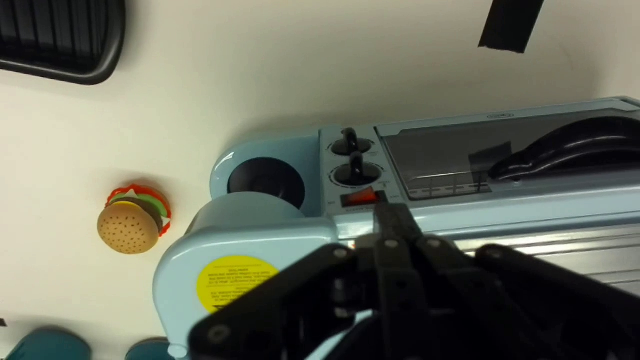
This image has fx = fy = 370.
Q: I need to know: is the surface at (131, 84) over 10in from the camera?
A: yes
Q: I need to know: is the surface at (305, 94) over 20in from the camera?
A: no
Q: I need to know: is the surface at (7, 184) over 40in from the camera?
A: no
